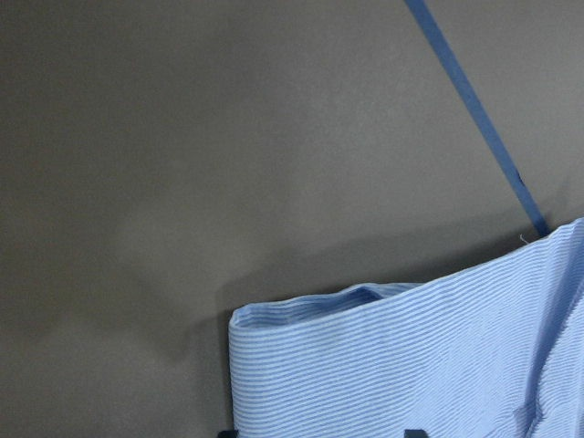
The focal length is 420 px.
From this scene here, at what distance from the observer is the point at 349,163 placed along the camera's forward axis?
7.66 inches

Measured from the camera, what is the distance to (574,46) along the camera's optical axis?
0.263 meters

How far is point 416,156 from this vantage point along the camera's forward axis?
21.3 centimetres

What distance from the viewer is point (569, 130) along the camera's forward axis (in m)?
0.274

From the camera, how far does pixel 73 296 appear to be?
0.149 metres

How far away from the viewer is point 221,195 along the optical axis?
167mm

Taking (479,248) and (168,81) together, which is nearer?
(168,81)

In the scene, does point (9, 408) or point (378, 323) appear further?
point (378, 323)

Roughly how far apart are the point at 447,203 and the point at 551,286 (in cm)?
11.8

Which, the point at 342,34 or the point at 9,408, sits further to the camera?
the point at 342,34

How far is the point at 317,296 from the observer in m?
0.198

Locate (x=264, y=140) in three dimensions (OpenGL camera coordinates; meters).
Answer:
(-0.011, 0.033, -0.173)

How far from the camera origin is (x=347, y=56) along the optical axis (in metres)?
0.184

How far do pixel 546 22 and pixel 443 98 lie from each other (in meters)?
0.095

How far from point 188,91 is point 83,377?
111 mm

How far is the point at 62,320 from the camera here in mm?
148

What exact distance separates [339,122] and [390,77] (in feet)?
0.114

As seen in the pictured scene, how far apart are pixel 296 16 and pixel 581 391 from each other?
1.114 ft

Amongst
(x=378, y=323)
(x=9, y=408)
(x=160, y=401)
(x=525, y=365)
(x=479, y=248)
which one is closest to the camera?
(x=9, y=408)

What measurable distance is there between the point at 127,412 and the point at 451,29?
0.227 m

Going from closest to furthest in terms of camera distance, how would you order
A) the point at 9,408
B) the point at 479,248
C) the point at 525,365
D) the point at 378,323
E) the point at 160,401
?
the point at 9,408 < the point at 160,401 < the point at 378,323 < the point at 479,248 < the point at 525,365

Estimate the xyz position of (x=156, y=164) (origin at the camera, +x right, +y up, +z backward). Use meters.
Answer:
(-0.049, 0.021, -0.153)

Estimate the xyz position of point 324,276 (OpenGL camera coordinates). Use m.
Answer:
(0.015, -0.025, -0.198)
